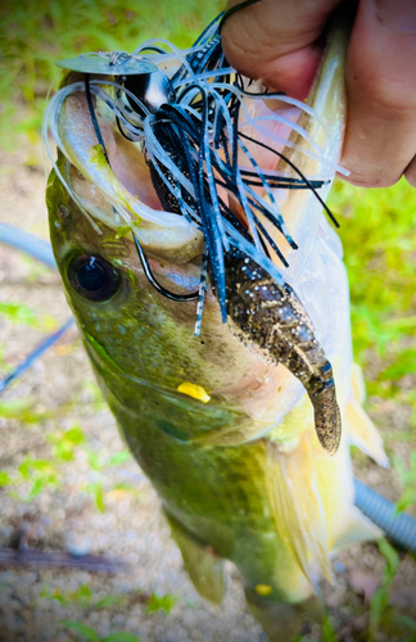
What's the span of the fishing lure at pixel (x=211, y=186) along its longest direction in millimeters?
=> 115 millimetres
